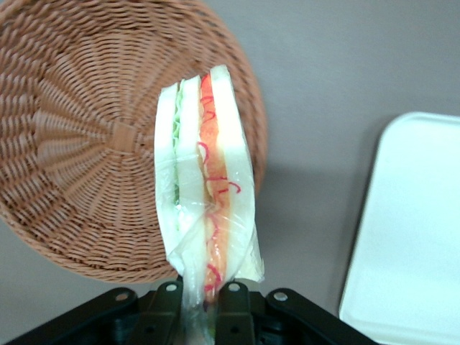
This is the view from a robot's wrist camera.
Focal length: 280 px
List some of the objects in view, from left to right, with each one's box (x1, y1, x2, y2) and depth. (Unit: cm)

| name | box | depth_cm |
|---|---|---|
| brown wicker basket | [0, 0, 267, 282] | 29.3 |
| white plastic tray | [339, 113, 460, 345] | 32.3 |

